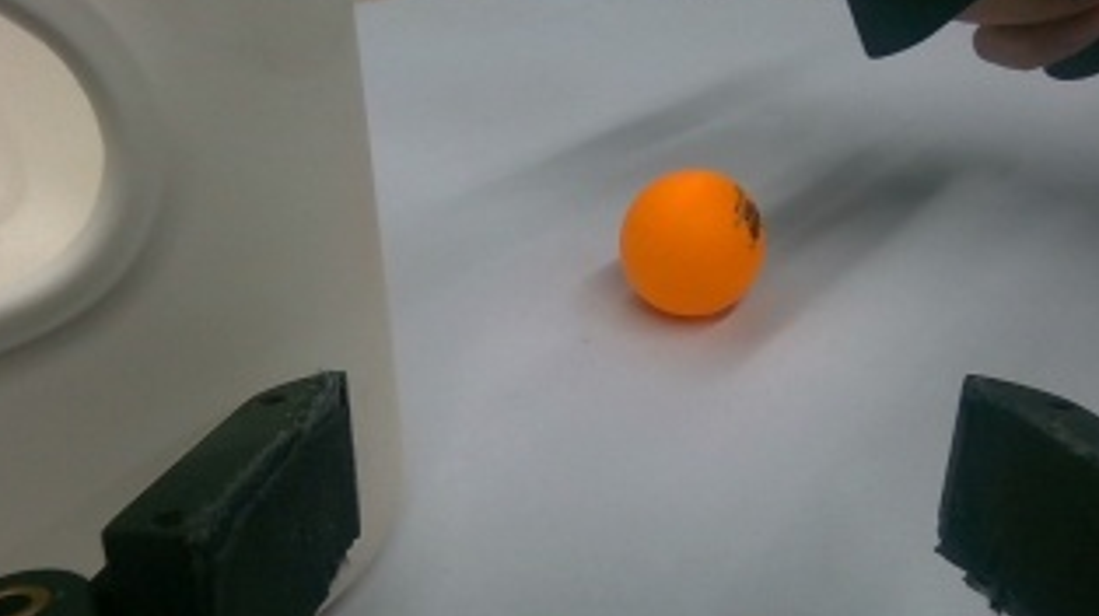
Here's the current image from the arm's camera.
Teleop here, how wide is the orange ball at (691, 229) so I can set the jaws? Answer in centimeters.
Approximately 3.9cm
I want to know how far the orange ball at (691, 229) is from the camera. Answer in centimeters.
Approximately 20.1cm
